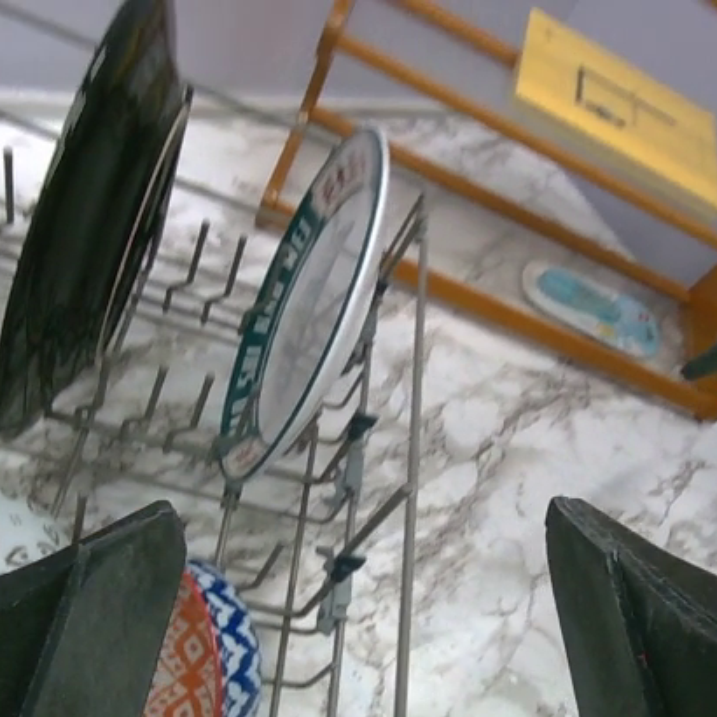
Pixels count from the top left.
Query: Pushing the rack seen at (123, 441) from its right side in the image, would it travel toward the edge or the middle of the photo?
Result: The edge
Query: Should a planner that only sees the right half of the picture be able to grasp the rack seen at (123, 441)?
Result: No
